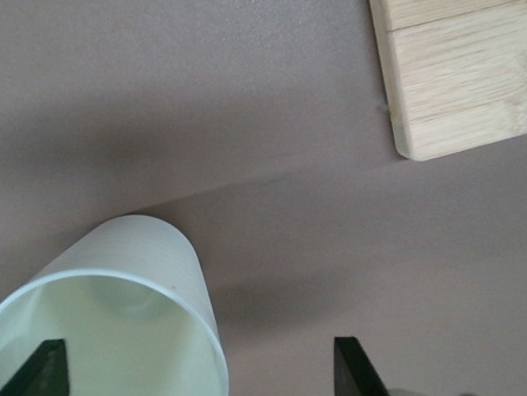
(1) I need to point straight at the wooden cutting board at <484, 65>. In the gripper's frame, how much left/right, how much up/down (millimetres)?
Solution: 114 right / 103 up
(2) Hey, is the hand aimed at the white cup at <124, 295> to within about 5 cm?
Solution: Yes.
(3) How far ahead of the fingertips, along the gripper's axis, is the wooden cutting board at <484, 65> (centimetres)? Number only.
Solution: 3.0
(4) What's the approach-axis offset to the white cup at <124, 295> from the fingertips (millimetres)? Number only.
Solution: 49
